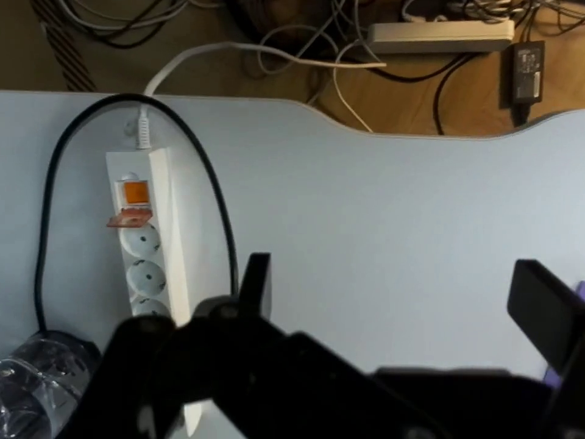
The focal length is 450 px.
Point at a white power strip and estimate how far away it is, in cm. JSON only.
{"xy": [441, 37], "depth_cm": 99.0}
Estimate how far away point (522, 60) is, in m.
1.03
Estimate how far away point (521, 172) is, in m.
0.41
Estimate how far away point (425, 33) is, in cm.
99.2
